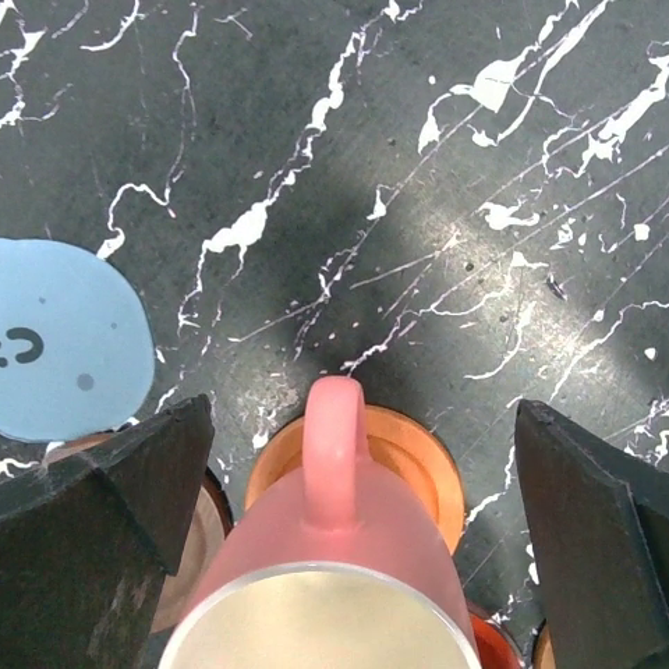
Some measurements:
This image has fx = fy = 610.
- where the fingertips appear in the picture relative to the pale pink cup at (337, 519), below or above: above
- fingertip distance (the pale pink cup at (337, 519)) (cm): 2.8
